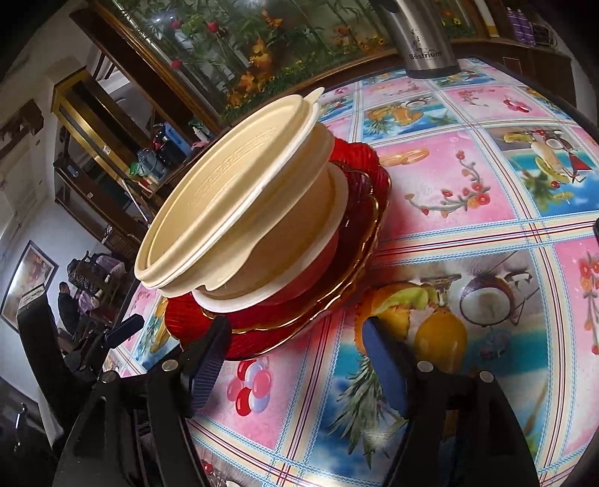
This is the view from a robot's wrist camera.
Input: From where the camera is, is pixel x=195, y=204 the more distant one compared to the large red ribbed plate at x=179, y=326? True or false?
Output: true
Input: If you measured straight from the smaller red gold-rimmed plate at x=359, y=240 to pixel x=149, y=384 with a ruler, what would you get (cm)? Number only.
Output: 11.4
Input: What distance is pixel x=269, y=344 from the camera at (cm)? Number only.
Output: 11.7
